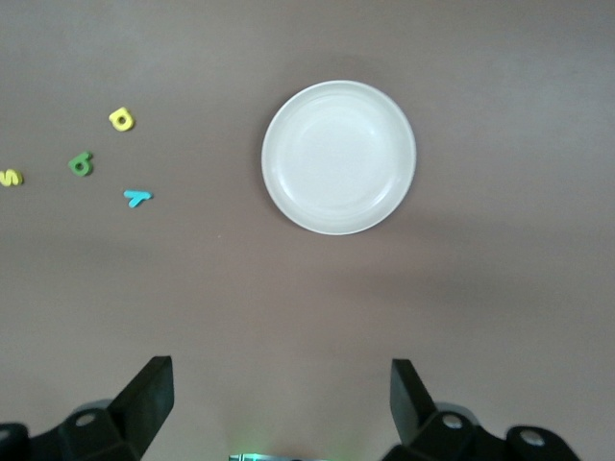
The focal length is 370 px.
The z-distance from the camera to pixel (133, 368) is 23 in.
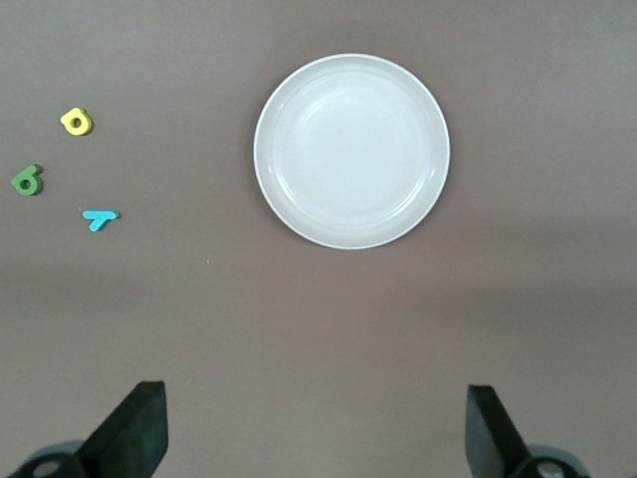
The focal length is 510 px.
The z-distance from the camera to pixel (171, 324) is 23 in.
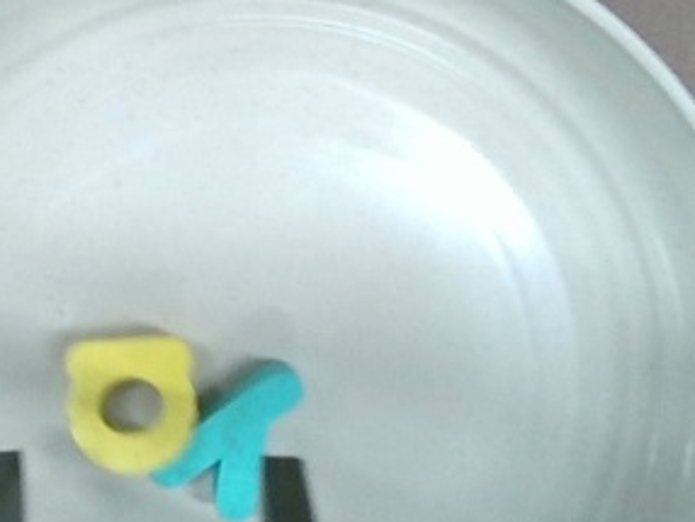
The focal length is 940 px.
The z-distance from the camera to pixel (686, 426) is 8 in.
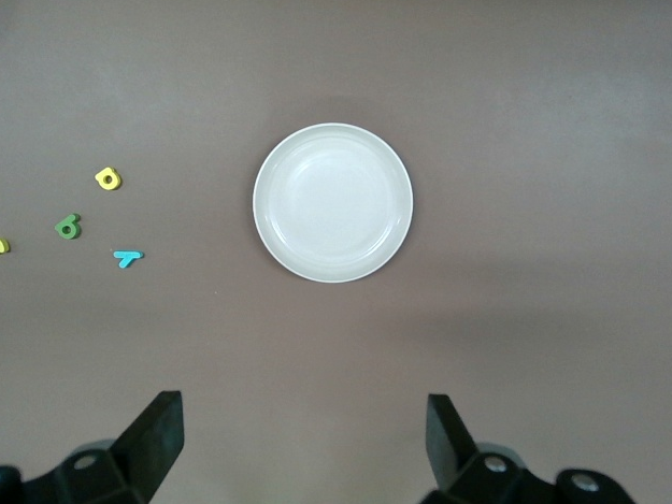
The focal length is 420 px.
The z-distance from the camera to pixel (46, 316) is 22 in.
